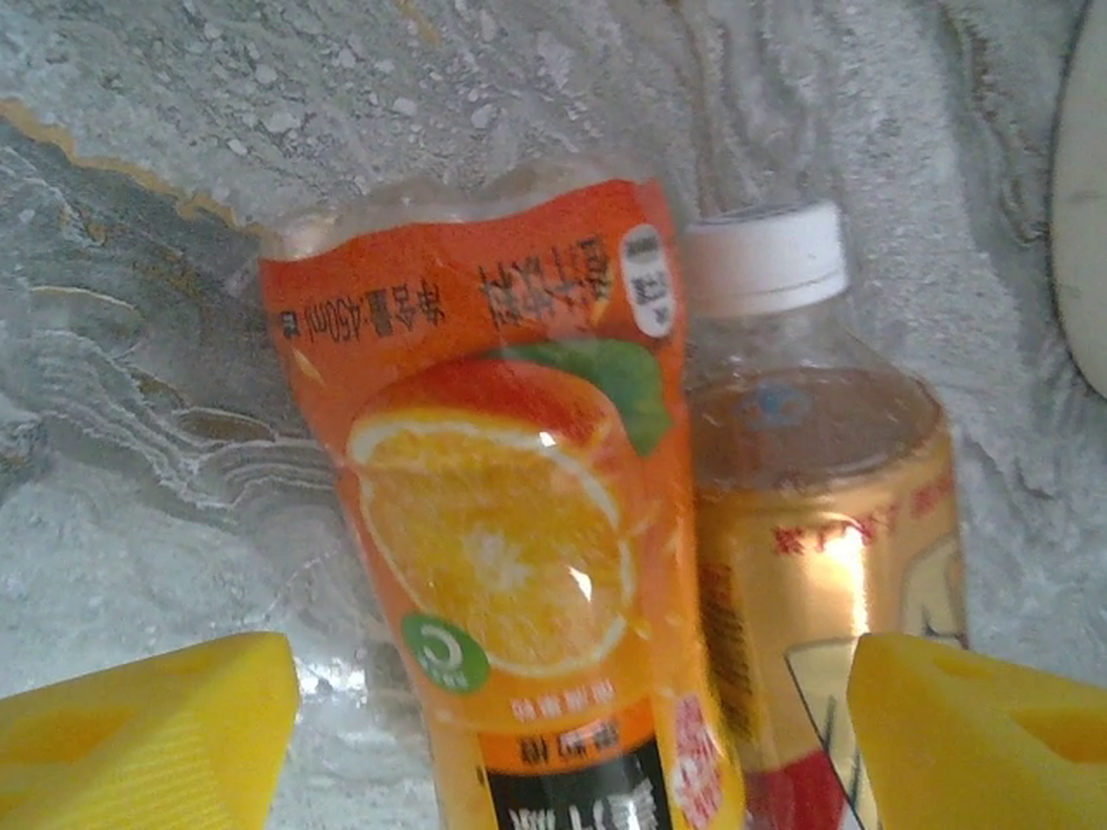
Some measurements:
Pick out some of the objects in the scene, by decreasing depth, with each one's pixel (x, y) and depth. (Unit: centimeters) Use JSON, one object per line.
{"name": "white round object", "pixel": [760, 261], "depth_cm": 12.3}
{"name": "orange juice bottle", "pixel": [827, 514], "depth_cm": 12.0}
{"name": "orange juice bottle", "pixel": [490, 379], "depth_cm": 8.3}

